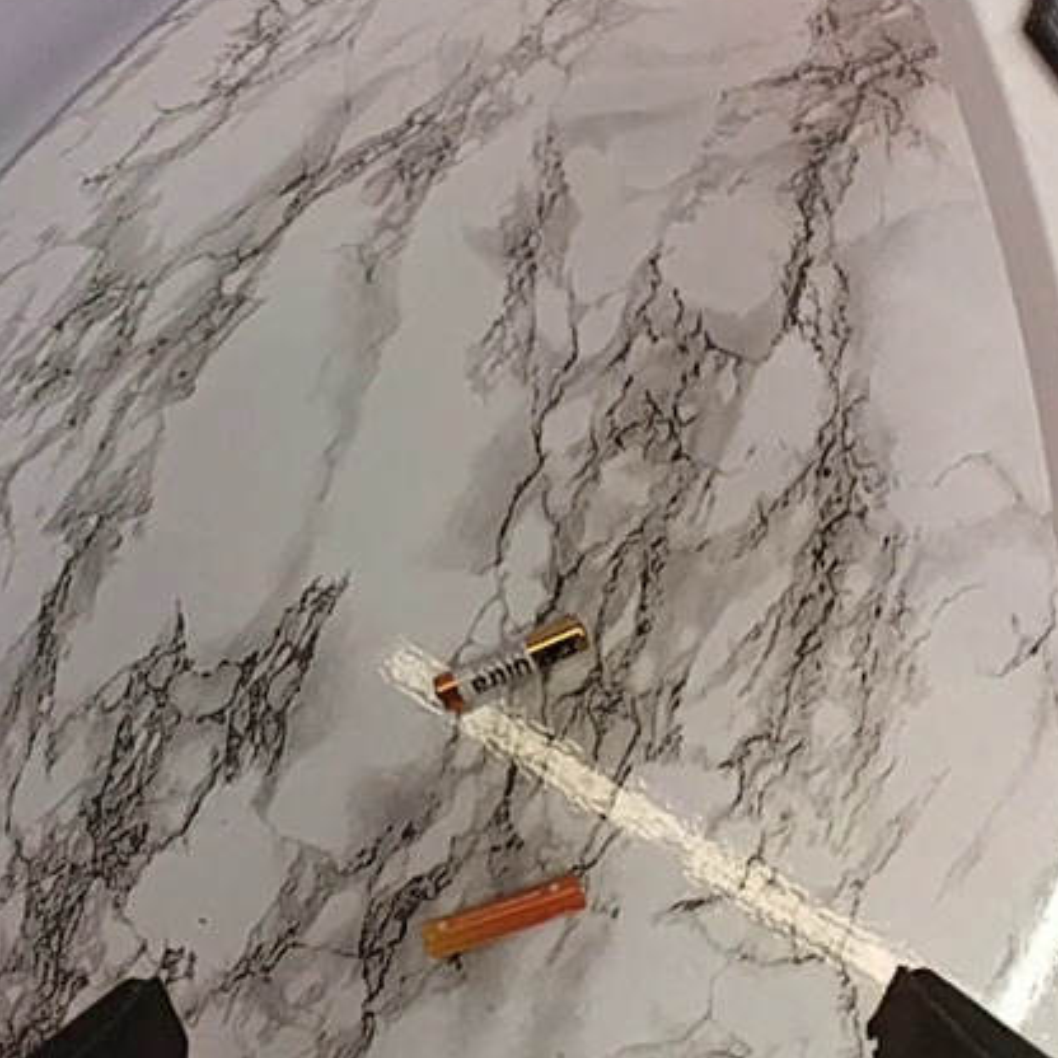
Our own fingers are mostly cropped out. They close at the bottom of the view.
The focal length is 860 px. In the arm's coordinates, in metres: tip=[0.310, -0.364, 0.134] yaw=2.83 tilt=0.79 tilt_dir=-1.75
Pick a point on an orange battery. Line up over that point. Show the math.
Orange battery: pixel (522, 909)
Spot straight below the gripper: (596, 961)
Offset right in the image ≈ -0.017 m
Offset up in the image ≈ 0.014 m
Image right, in the arm's axes = (cos(yaw), sin(yaw)) = (cos(2.83), sin(2.83)) = (-0.952, 0.307)
Image up, in the arm's axes = (-sin(yaw), cos(yaw)) = (-0.307, -0.952)
Move = offset right × image right + offset up × image up = -0.017 × (-0.952, 0.307) + 0.014 × (-0.307, -0.952) = (0.012, -0.019) m
New position = tip + move = (0.310, -0.364) + (0.012, -0.019) = (0.322, -0.383) m
Distance to move = √(0.012² + (-0.019)²) = 0.022 m
Already lined up (within 0.02 m)? 0.022 ≥ 0.02, so no
